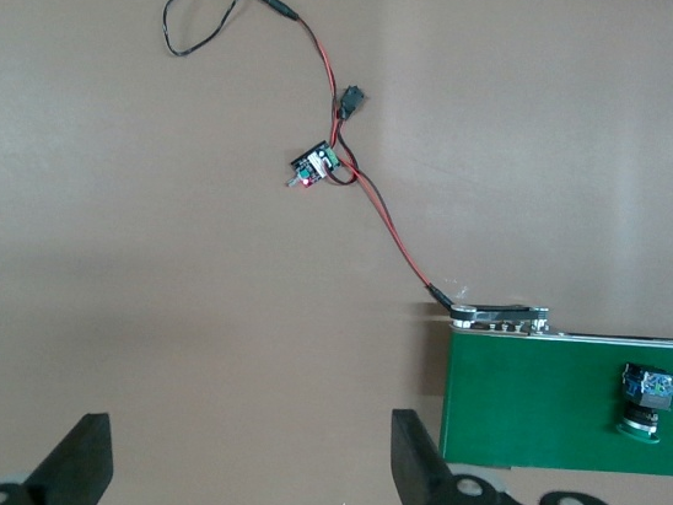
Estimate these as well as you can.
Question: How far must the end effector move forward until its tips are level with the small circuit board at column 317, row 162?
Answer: 40 cm ahead.

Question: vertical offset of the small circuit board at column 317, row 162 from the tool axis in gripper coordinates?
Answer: Shift 12 cm up.

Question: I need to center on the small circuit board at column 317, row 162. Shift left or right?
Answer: Going by the photo, right.

